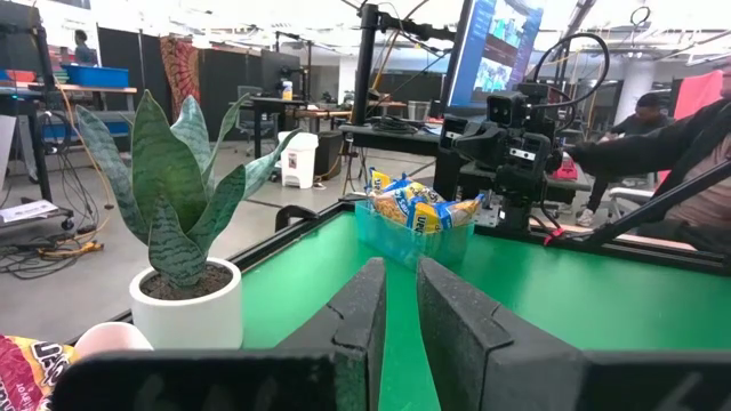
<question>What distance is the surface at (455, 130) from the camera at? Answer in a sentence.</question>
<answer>Seen from the camera, the surface at (455, 130) lies at a depth of 639 millimetres.</answer>
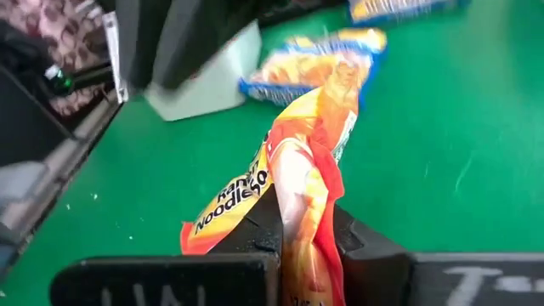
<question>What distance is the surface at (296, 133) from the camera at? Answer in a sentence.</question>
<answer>Seen from the camera, the surface at (296, 133) lies at a depth of 100 millimetres.</answer>
